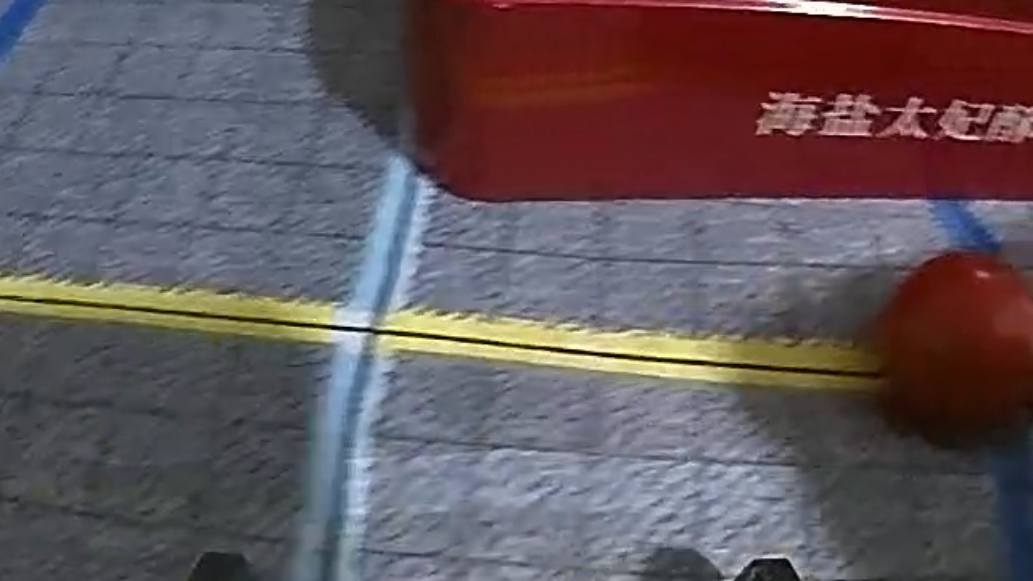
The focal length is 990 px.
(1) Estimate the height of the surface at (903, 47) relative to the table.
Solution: 36 mm
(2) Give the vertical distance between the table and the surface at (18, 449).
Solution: 0 mm
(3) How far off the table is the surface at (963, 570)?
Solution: 0 mm
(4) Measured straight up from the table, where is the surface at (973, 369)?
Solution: 17 mm
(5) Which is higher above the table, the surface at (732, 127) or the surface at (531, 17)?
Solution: the surface at (531, 17)
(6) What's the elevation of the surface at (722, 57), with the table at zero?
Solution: 32 mm
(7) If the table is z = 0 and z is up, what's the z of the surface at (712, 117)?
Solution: 19 mm
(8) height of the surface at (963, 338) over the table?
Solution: 20 mm
